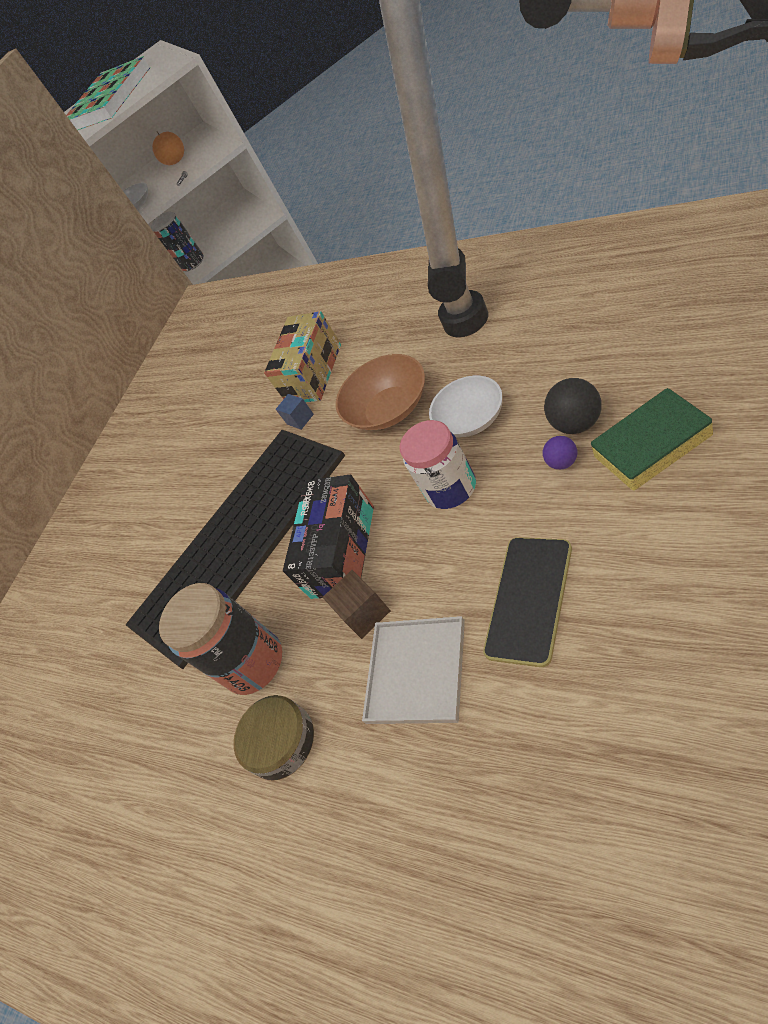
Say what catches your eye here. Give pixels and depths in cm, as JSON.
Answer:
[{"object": "block", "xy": [356, 604], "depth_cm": 80.8}]

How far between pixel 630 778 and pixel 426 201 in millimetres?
696

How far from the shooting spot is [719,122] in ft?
6.986

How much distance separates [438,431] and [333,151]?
2.622 m

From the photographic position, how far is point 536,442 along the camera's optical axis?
2.942 feet

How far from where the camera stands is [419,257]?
121.7cm

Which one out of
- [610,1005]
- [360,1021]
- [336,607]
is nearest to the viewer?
[610,1005]

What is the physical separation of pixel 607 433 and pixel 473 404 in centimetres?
20.5

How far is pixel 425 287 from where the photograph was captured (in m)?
1.164

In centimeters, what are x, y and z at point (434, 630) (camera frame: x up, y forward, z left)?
(-13.2, 80.2, -5.6)

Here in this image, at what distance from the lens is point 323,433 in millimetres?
1064

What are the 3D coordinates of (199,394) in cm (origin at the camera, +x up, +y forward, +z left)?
(20.3, 124.9, 31.9)

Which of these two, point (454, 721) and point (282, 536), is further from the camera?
point (282, 536)

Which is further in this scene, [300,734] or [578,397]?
[578,397]

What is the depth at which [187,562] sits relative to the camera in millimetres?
1001

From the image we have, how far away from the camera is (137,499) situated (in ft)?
3.781

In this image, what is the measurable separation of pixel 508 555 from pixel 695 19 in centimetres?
259.6

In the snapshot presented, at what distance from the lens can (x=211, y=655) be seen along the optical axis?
772 millimetres
